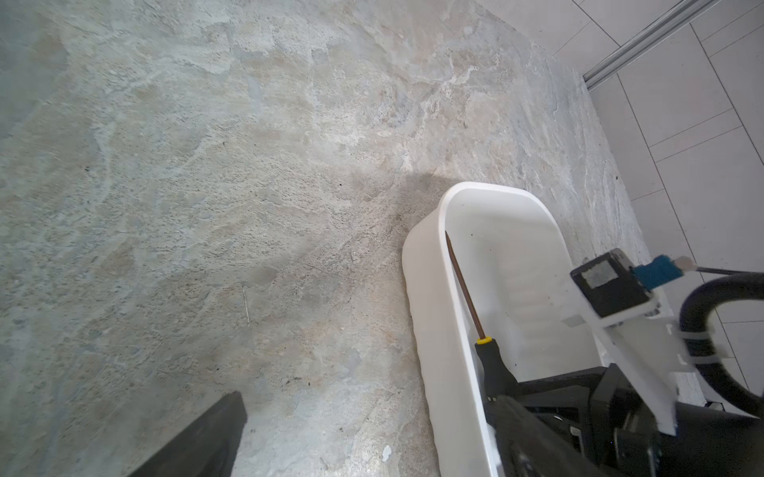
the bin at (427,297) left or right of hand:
right
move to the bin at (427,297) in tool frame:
1.5 inches right, 1.5 inches down and 3.9 inches forward
